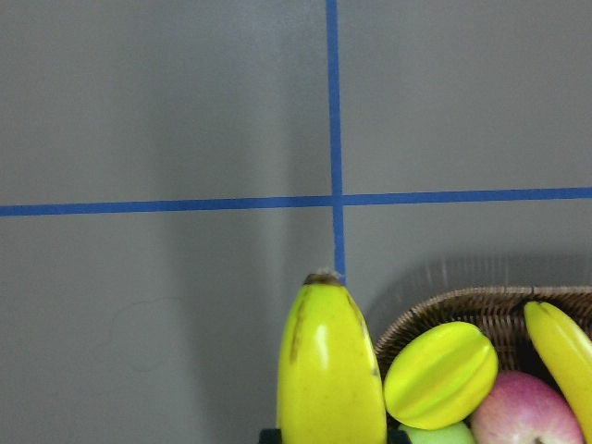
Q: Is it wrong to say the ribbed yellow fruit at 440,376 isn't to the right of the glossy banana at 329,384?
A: yes
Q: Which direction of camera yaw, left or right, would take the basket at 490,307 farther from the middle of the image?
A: left
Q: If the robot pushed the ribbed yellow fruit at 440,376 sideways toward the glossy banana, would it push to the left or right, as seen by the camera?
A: left
